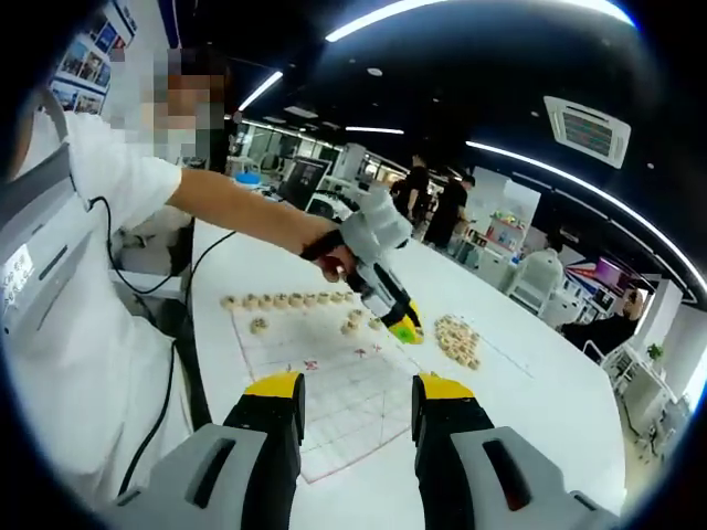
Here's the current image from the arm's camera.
Q: Is the spot at (291, 216) nearer the camera than the spot at (487, 252) is? Answer in JSON.
A: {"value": true}
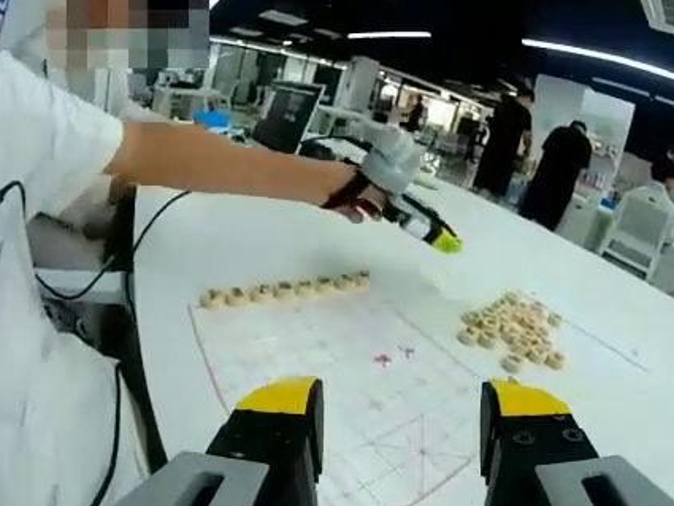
Q: Is the spot at (441, 148) nearer the camera than the chessboard at (363, 398) is? Answer in JSON.
A: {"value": false}
